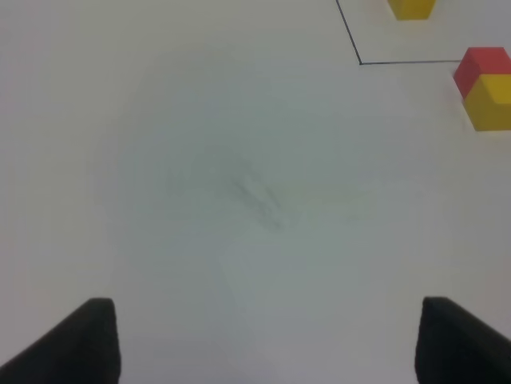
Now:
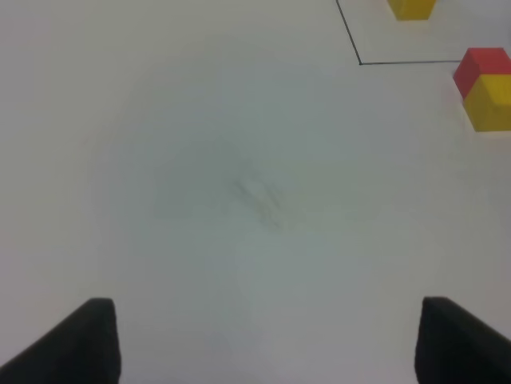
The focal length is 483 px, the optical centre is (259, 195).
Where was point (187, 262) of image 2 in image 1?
[186, 263]
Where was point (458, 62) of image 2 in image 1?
[458, 61]
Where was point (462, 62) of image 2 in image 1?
[462, 61]
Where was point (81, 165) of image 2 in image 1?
[80, 166]
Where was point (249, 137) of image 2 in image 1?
[249, 137]
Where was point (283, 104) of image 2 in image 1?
[282, 104]
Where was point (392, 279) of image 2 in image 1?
[392, 280]
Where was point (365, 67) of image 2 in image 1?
[364, 67]
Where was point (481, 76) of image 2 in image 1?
[482, 76]
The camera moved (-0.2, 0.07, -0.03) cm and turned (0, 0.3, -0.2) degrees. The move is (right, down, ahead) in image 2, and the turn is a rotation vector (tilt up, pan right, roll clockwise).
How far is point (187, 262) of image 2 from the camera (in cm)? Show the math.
Match in image 1: (186, 263)
Lens distortion: small
Corrected for the turn = (186, 263) rotated by (0, -0.3, 0.2) degrees = (183, 263)
Disparity in x = 183 − 187 = -4 px, too small to triangulate
Estimated depth ≈ 33.0 cm
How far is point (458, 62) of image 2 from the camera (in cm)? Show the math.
Match in image 1: (458, 61)
Lens distortion: small
Corrected for the turn = (458, 61) rotated by (0, -0.3, 0.2) degrees = (456, 62)
Disparity in x = 456 − 458 = -2 px, too small to triangulate
Estimated depth ≈ 48.5 cm
